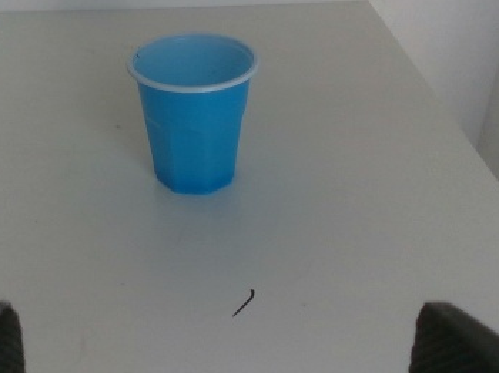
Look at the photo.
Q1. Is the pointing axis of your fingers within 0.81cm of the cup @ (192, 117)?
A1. No.

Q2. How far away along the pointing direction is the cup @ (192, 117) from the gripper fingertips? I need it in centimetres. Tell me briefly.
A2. For the fingertips to be even with the cup @ (192, 117), the arm must advance 22.8cm.

